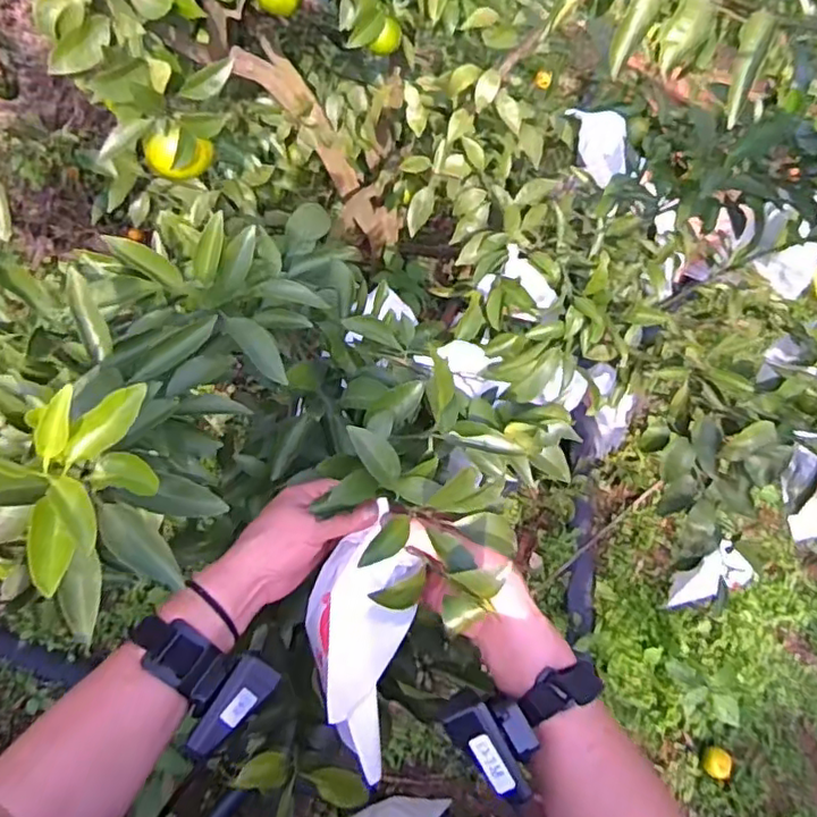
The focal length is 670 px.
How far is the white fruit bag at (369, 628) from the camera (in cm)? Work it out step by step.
Opposite edges: (386, 499), (369, 787)
Physical size ~ 20.9 cm
Size in pixels = sqrt((386 - 369)**2 + (787 - 499)**2) = 289 px
Depth = focal length * physical size / size in pixels = 670 * 20.9 / 289 = 48.5 cm
